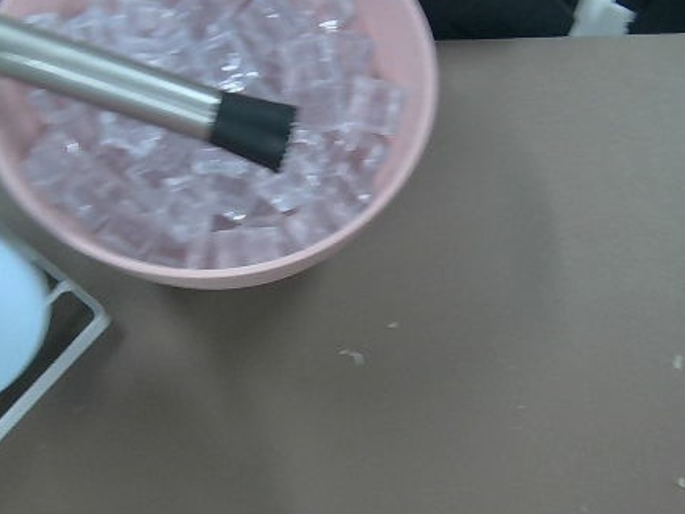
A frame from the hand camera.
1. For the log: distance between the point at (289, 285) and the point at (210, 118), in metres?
0.107 metres
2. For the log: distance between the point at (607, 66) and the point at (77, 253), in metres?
0.326 metres
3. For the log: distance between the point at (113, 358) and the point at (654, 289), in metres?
0.285 metres
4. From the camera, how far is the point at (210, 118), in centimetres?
31.2 centimetres
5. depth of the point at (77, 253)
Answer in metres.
0.384 metres
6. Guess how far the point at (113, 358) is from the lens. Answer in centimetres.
36.5 centimetres
